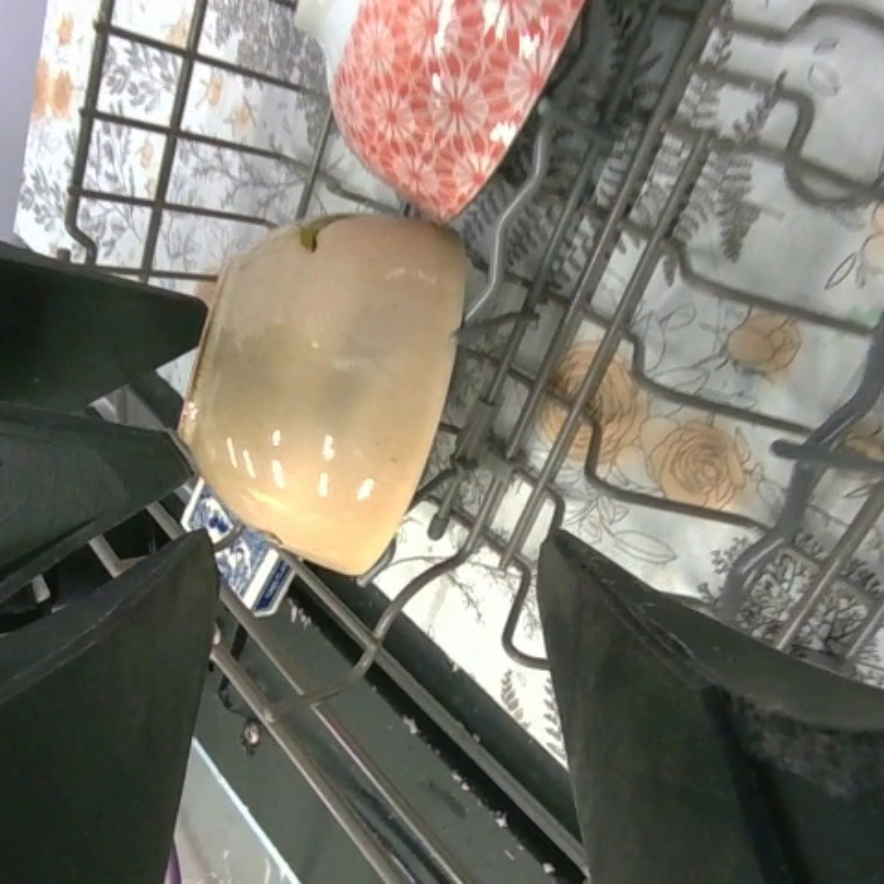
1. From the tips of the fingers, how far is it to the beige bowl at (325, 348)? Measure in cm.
~7.8 centimetres
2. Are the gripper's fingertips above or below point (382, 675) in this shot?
Above
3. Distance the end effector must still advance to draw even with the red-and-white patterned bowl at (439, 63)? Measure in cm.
~10.0 centimetres
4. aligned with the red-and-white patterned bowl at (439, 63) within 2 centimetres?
No
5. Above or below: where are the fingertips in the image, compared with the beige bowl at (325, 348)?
Below
